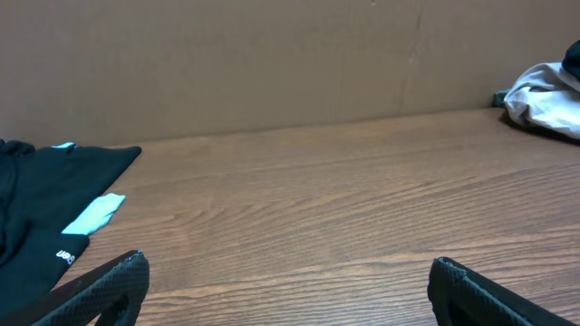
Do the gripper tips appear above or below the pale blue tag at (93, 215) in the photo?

Below

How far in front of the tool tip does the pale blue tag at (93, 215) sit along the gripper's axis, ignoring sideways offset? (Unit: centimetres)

24.8 cm

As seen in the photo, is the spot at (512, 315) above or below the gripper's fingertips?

Below

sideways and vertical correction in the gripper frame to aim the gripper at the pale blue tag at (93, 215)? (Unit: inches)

Left by 10.4 in, down by 6.3 in

